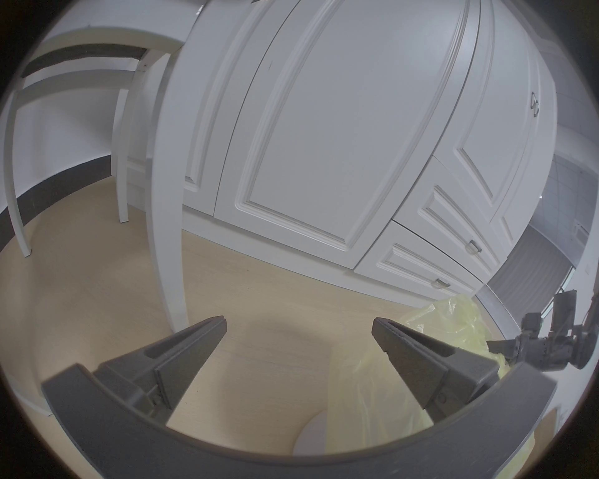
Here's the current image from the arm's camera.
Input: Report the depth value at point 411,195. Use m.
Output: 0.328
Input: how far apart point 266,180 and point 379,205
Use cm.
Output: 25.9
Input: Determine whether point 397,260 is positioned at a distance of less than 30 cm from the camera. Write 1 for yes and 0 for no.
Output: 0
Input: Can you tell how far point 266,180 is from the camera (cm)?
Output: 32.7
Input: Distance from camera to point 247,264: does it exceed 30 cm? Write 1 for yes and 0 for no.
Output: 1
